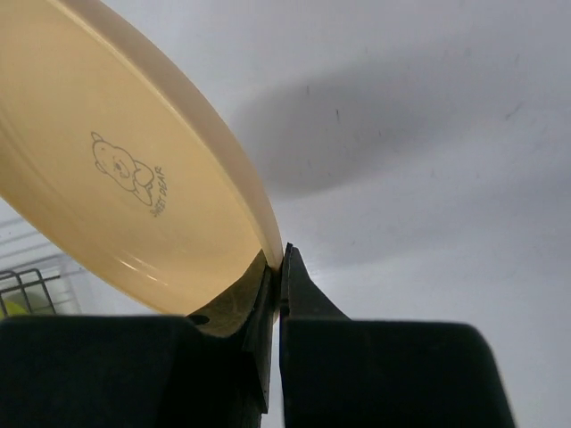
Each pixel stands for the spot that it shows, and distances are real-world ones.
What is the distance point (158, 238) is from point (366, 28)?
25.8 centimetres

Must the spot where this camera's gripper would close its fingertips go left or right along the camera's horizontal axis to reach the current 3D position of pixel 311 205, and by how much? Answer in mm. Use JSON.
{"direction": "right", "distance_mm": 24}

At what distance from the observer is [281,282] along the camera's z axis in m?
0.103

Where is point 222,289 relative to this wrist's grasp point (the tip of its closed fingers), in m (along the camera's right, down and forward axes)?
(-0.034, 0.025, 0.047)

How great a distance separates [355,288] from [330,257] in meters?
0.040

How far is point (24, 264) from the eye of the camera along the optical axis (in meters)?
0.430

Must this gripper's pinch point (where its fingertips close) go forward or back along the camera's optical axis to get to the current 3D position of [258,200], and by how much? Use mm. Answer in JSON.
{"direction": "back", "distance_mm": 31}

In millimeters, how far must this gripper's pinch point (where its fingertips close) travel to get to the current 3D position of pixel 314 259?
208

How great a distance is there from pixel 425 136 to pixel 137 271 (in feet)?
0.856

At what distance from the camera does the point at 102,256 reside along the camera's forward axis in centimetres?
22.2

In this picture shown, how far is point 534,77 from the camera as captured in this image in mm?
293

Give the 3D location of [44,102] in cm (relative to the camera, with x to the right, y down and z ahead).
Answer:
(-11.1, -4.9, 15.5)

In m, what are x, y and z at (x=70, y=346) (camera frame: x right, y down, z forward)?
(-0.021, 0.013, 0.032)

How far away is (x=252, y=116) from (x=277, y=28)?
84mm

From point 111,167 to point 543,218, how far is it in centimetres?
34.0

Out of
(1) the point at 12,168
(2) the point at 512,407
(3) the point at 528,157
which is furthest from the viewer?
(2) the point at 512,407

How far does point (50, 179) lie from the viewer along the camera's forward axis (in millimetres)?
196

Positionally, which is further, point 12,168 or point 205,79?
point 205,79

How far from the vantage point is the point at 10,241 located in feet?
1.409

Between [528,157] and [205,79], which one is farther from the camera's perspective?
[205,79]

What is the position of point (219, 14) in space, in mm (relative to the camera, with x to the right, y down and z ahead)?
(-72, -193, 339)

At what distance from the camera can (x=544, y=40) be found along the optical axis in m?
0.289

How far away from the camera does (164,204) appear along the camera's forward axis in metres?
0.177

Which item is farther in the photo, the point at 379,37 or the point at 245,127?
the point at 245,127

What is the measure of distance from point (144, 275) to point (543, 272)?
333 mm

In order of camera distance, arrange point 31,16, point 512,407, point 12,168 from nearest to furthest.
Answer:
1. point 31,16
2. point 12,168
3. point 512,407

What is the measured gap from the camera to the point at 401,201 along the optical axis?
0.329 m
